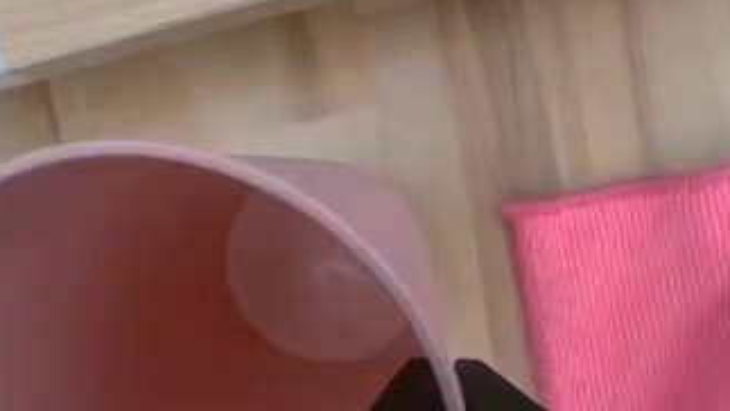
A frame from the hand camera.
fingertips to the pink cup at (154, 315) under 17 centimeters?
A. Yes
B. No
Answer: A
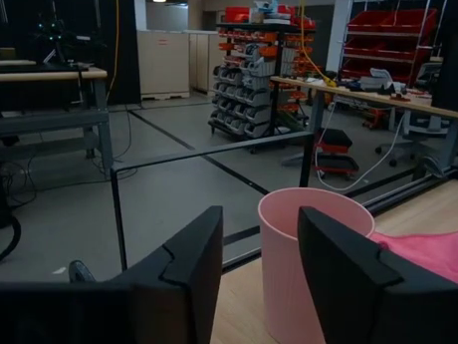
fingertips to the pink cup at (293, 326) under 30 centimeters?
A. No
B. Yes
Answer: B
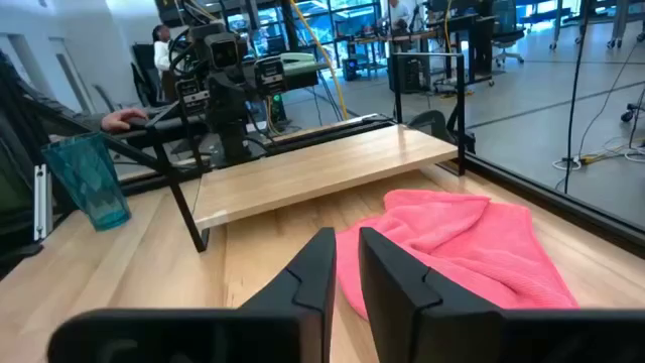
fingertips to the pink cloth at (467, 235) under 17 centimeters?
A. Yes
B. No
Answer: B
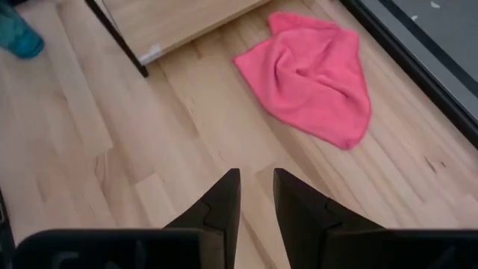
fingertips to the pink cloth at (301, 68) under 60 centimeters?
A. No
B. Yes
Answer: B
